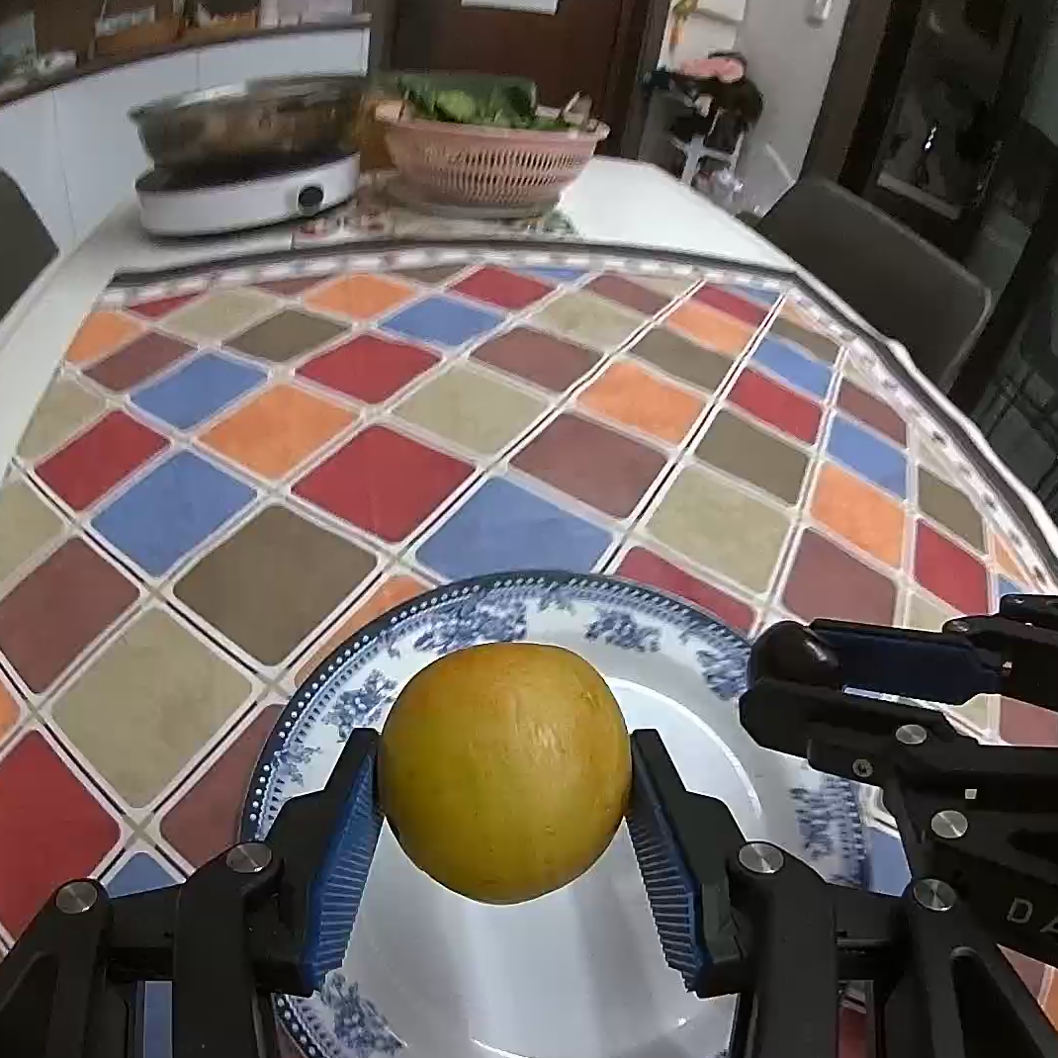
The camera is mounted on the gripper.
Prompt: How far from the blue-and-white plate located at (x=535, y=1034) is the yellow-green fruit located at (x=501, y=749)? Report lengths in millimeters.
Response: 122 millimeters.

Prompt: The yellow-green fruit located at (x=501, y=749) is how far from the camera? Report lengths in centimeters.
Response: 9.2 centimeters.

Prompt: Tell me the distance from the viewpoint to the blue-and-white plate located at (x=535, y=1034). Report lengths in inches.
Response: 5.8 inches.

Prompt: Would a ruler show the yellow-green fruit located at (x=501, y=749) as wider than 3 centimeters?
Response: Yes.

